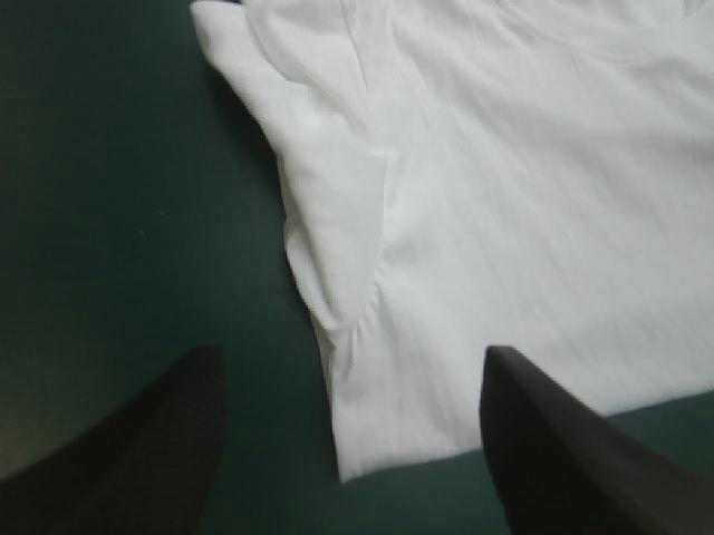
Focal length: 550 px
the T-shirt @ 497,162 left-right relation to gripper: Right
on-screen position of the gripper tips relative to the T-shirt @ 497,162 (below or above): Below
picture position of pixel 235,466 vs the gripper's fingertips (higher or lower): Lower
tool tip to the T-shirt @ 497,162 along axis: 19.6 cm
